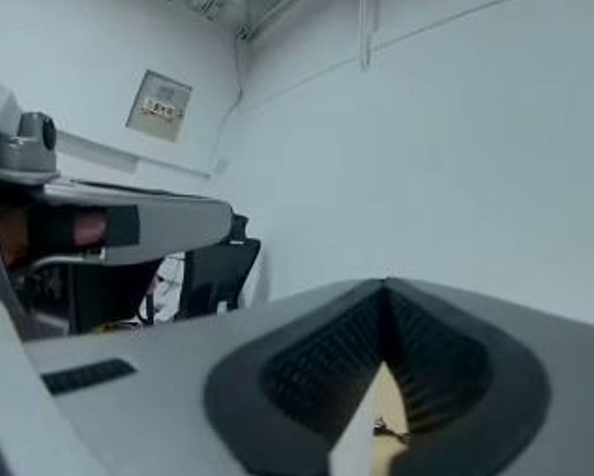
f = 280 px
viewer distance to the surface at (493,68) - 74.1 cm
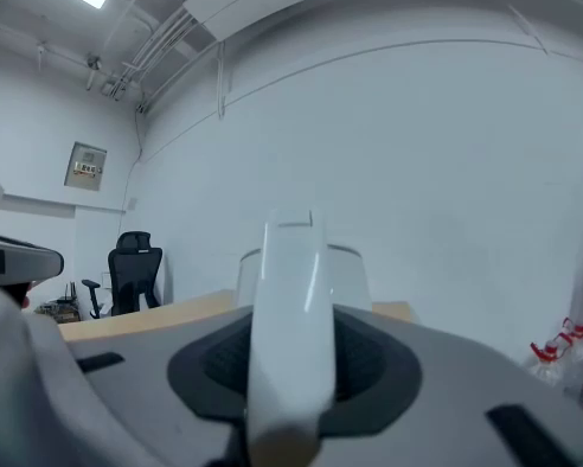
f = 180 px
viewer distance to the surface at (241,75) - 111.5 cm
